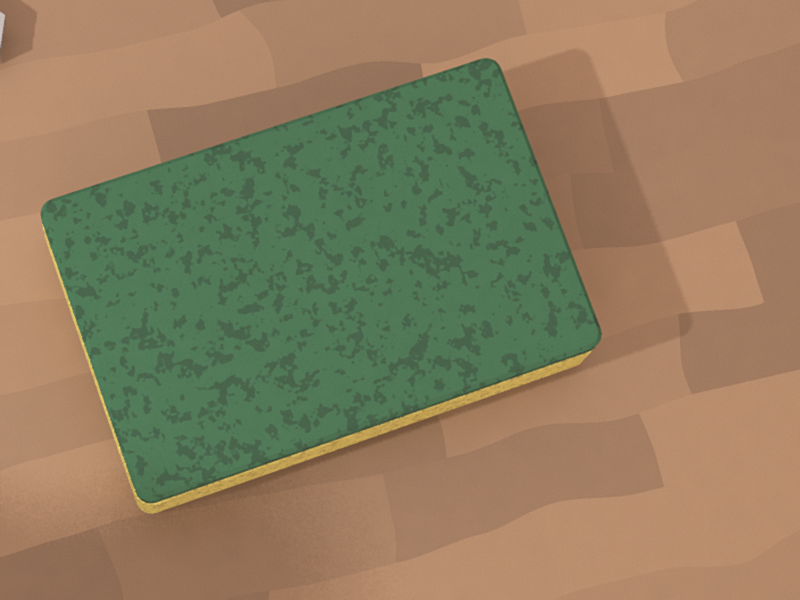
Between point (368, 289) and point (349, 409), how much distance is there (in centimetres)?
2.8

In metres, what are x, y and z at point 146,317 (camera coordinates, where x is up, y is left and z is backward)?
(-0.004, 0.056, -0.541)

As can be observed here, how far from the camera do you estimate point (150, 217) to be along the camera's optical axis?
54.6cm

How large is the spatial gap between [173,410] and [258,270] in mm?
37

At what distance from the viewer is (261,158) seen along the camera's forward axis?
0.551m

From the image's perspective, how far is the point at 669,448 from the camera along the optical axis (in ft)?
1.878

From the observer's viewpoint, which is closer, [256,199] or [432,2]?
[256,199]

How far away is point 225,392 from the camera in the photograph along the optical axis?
539 millimetres

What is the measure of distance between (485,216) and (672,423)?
2.70 inches

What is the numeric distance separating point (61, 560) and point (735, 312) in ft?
0.552

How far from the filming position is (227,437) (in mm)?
537

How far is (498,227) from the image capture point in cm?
55.3

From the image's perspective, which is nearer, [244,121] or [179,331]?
[179,331]

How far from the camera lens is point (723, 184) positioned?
587 millimetres

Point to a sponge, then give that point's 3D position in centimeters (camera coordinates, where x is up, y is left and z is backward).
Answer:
[319,283], at (0.4, 1.8, -54.6)

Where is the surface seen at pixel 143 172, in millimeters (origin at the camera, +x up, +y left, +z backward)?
(29, 57, -548)

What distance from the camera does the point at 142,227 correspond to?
545 mm
